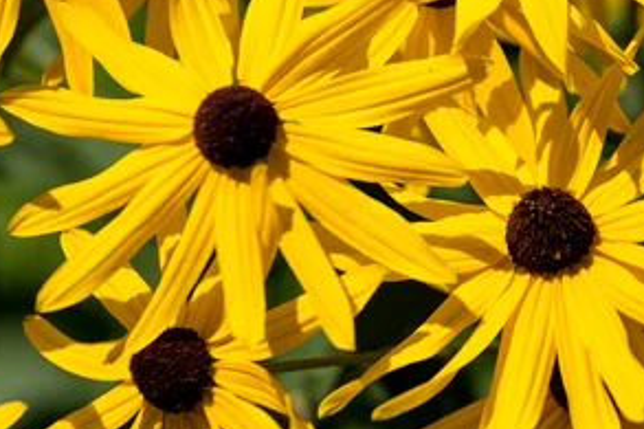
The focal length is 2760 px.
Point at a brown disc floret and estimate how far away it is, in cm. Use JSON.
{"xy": [550, 232], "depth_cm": 46.6}
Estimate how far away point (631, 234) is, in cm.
47.1
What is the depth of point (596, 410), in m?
0.454
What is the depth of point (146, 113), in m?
0.467
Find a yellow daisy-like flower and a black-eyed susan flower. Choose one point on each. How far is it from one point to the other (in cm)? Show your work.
Yellow daisy-like flower: at (242, 144), depth ≈ 46.8 cm
Black-eyed susan flower: at (585, 258), depth ≈ 47.0 cm
Offset across the image ≈ 6.1 cm
Depth offset = 47.0 - 46.8 = 0.2 cm
Total distance = √(offset across the image² + depth offset²) = √(6.1² + 0.2²) = 6.1 cm
